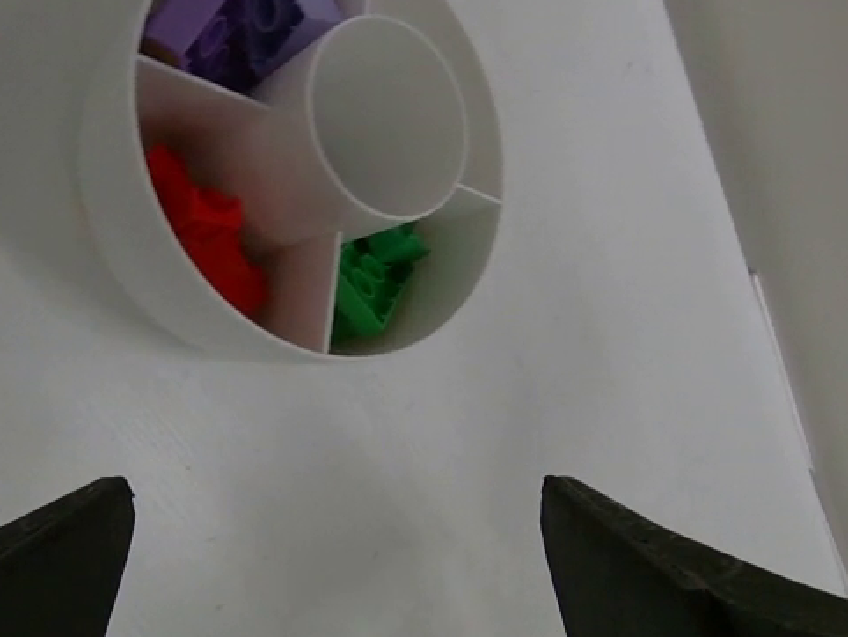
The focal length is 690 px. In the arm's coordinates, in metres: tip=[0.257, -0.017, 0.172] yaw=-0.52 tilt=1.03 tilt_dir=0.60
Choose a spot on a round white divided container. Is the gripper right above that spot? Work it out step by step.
Round white divided container: pixel (372, 134)
Spot straight below the gripper: (113, 453)
Gap right in the image ≈ 0.069 m
Gap up in the image ≈ 0.118 m
Image right, in the arm's axes = (cos(yaw), sin(yaw)) = (cos(-0.52), sin(-0.52)) = (0.868, -0.497)
Image up, in the arm's axes = (-sin(yaw), cos(yaw)) = (0.497, 0.868)
Move = gap right * image right + gap up * image up = 0.069 * (0.868, -0.497) + 0.118 * (0.497, 0.868) = (0.119, 0.068) m
New position = tip + move = (0.257, -0.017) + (0.119, 0.068) = (0.376, 0.051) m
Distance to move = sqrt(0.119^2 + 0.068^2) = 0.137 m
Lined up (within 0.02 m)? 0.137 >= 0.02, so no
